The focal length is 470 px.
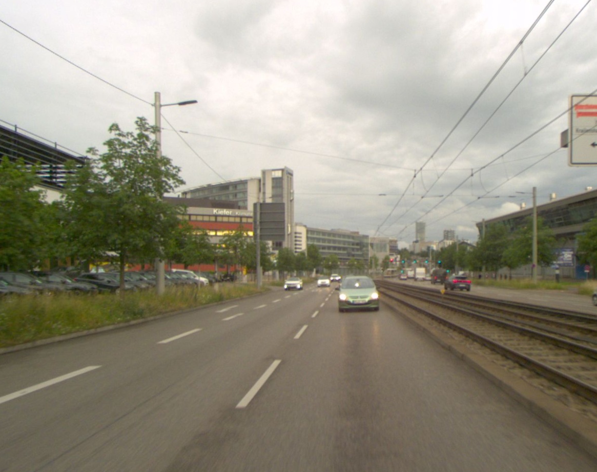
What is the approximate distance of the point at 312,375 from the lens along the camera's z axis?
25.1 feet

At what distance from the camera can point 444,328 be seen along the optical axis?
1309 centimetres

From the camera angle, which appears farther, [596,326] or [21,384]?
[596,326]

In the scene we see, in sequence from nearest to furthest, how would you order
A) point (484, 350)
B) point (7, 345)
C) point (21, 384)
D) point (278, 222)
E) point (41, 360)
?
point (21, 384), point (484, 350), point (41, 360), point (7, 345), point (278, 222)

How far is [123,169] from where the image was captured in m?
22.4

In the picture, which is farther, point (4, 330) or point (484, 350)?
point (4, 330)

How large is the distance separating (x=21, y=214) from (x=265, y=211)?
34756 mm

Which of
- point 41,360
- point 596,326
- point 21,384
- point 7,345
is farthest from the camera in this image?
point 596,326

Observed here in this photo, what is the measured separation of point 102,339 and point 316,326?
6.43m

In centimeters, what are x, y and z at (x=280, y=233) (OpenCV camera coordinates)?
(-150, -8, 4678)

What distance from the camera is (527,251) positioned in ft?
179

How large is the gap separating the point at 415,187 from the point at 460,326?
40.0ft

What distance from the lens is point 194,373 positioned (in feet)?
27.5

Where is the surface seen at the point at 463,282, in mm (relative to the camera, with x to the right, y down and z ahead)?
(14890, 4191, 40222)

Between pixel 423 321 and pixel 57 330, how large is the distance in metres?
11.0

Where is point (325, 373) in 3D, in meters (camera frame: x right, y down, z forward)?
(0.49, 2.36, 7.76)

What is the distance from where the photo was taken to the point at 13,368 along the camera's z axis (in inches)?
392

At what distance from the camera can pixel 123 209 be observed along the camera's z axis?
60.1ft

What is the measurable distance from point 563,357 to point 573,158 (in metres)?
11.6

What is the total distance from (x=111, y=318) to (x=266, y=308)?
29.5ft

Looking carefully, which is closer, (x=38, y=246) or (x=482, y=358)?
(x=482, y=358)

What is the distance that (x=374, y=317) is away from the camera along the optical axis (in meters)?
17.0

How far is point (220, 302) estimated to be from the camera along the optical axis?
95.7ft
